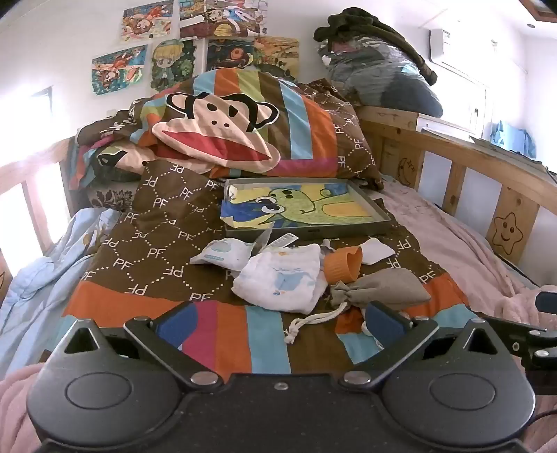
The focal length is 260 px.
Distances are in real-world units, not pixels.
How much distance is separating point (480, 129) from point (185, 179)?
2.489 meters

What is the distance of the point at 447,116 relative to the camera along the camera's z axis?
1622 mm

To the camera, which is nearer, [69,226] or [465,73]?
[69,226]

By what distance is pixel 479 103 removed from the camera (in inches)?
62.27

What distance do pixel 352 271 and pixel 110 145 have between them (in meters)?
0.702

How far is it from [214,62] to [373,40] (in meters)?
0.938

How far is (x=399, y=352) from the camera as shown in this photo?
0.065m

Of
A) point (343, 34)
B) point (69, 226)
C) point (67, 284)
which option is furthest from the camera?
point (343, 34)

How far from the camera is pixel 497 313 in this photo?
31.9 centimetres

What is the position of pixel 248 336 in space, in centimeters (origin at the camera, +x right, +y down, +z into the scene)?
(-4.5, 13.1, 31.8)

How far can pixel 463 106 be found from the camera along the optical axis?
1586 millimetres

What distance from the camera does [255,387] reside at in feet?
0.179

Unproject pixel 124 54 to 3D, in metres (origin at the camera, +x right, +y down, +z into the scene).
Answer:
(-1.020, -1.175, 1.111)

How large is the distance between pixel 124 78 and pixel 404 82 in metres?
1.653

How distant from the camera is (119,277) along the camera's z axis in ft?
1.208

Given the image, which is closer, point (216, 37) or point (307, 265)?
point (307, 265)

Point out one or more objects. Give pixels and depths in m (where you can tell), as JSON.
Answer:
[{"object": "white cloth", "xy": [377, 250], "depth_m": 0.485}, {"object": "white diaper", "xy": [281, 282], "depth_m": 0.387}, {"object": "light blue sheet", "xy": [46, 278]}, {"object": "brown PF quilt", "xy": [156, 250], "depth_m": 0.459}, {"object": "grey drawstring pouch", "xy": [379, 289]}, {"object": "monkey-print duvet", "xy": [222, 129], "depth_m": 0.680}]

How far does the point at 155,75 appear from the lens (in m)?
1.234
